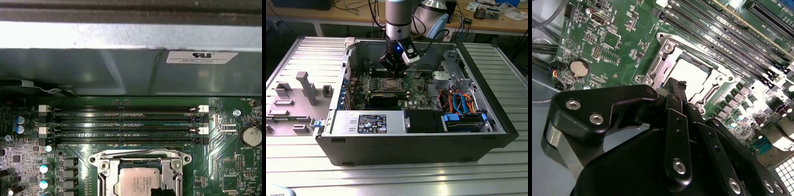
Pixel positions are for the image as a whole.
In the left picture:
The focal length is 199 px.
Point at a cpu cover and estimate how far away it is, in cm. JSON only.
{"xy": [141, 160], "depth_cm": 19.5}
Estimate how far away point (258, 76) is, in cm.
12.7
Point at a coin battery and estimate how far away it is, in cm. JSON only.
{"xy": [250, 135], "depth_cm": 19.8}
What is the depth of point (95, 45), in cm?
5.1
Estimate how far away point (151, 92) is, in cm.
18.4
